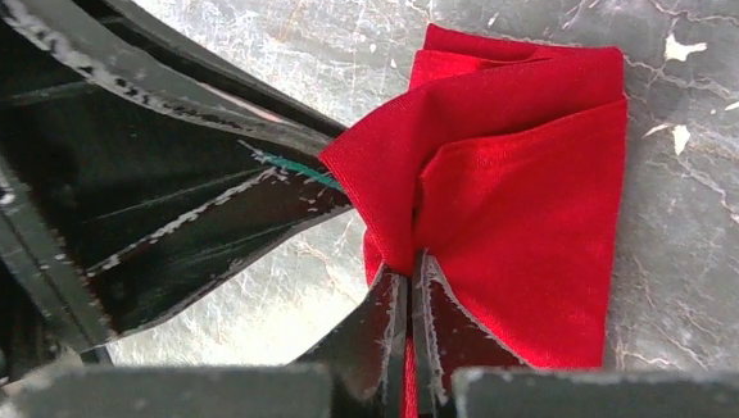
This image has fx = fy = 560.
What's the distance from my viewpoint to point x=613, y=310?
Options: 6.4 inches | 26.1 inches | 12.9 inches
Answer: 6.4 inches
Between point x=116, y=208 and point x=710, y=160, what's the distance?
Options: 5.9 inches | 8.7 inches | 12.9 inches
Answer: 5.9 inches
Point x=678, y=158 or point x=354, y=294, which one's closer?
Options: point x=354, y=294 | point x=678, y=158
Answer: point x=678, y=158
Find the depth of point x=116, y=208.
Options: 17.7 inches | 33.3 inches | 9.4 inches | 5.0 inches
Answer: 5.0 inches
When you look at this picture and think about how far things are from the camera, which would you say is nearer, point x=458, y=35 or point x=710, y=160?
Options: point x=710, y=160 | point x=458, y=35
Answer: point x=710, y=160
How far does point x=41, y=298 lie from the point of view of this shot?
Options: 4.6 inches | 1.0 inches | 2.8 inches | 1.7 inches
Answer: 4.6 inches
Now find how far point x=41, y=298 is from point x=458, y=35.
Options: 5.5 inches | 1.3 inches | 2.7 inches
Answer: 5.5 inches
